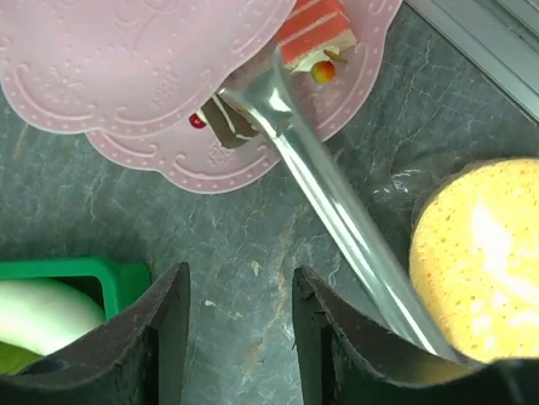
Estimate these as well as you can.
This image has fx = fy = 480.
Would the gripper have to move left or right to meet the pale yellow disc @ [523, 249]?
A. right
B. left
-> A
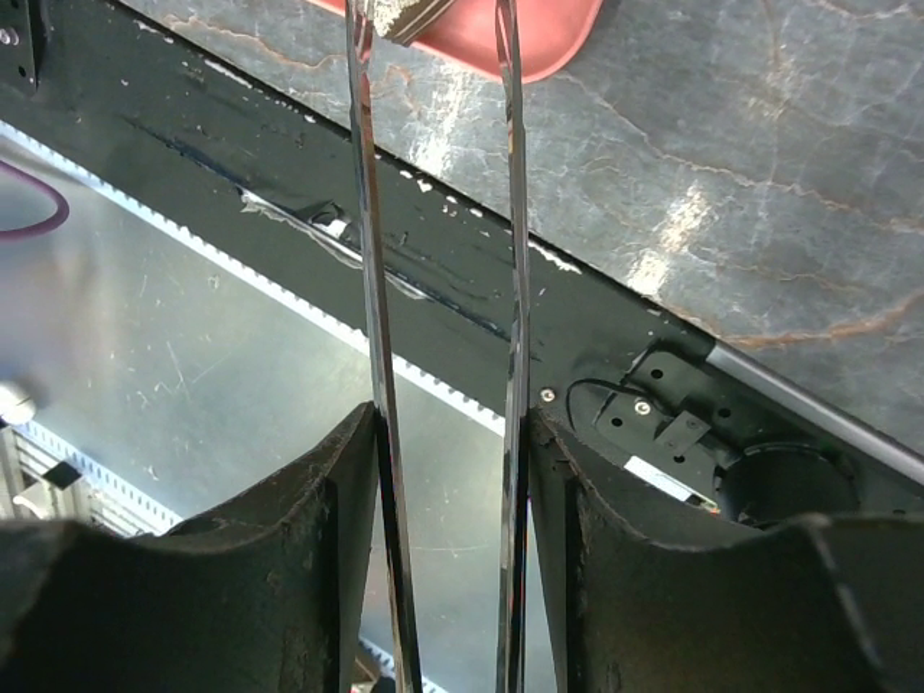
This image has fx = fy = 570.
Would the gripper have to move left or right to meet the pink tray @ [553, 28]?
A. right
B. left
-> A
